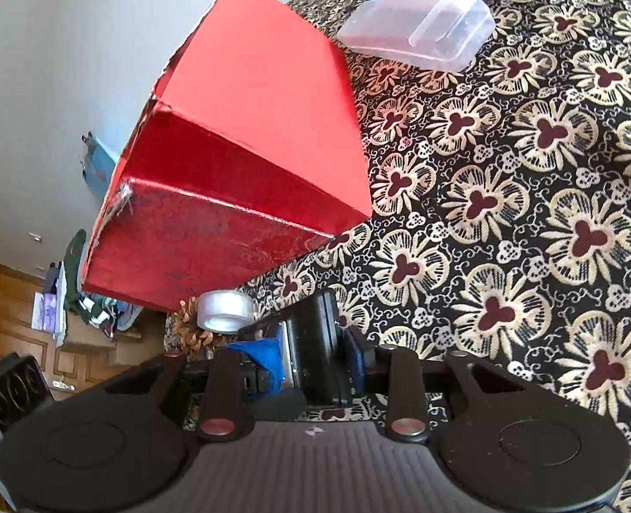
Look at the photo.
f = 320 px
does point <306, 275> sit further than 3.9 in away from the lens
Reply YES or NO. YES
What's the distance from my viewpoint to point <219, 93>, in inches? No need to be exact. 5
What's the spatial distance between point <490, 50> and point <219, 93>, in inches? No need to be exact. 6
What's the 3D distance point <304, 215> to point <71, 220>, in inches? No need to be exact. 57
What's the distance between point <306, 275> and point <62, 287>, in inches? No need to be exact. 48
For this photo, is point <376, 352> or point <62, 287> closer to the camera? point <376, 352>
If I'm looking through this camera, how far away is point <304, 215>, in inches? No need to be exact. 7
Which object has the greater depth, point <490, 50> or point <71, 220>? point <71, 220>
